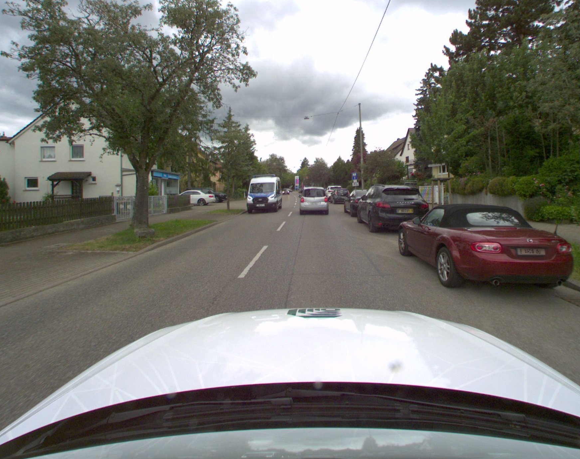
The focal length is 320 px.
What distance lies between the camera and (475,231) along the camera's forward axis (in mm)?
4601

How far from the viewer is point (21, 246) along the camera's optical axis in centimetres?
977

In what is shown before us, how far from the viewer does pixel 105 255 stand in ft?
28.0

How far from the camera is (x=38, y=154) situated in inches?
1114

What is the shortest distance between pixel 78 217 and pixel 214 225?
5.15 m

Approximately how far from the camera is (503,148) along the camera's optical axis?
15348 mm

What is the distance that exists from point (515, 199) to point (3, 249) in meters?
17.4

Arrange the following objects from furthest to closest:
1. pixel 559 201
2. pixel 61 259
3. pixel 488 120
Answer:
pixel 488 120
pixel 559 201
pixel 61 259

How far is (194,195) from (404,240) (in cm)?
2539

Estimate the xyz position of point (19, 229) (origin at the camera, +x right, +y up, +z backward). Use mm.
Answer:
(-9082, 72, -11617)

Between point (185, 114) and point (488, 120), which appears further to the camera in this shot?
point (488, 120)

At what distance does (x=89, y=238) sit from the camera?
11.1 metres

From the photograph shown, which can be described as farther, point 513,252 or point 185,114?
point 185,114

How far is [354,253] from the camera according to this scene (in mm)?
7519

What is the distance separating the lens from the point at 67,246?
9561mm

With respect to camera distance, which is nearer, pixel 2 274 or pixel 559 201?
pixel 2 274

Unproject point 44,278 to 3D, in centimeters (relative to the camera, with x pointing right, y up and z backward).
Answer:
(-457, -86, -653)

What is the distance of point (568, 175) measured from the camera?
11568 mm

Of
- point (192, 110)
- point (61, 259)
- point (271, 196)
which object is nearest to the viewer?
point (61, 259)

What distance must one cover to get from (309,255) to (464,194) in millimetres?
13030

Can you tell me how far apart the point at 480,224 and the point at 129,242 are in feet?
30.0

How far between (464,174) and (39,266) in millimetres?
18954

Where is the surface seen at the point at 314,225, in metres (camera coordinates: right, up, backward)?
(1.02, 0.17, -12.71)
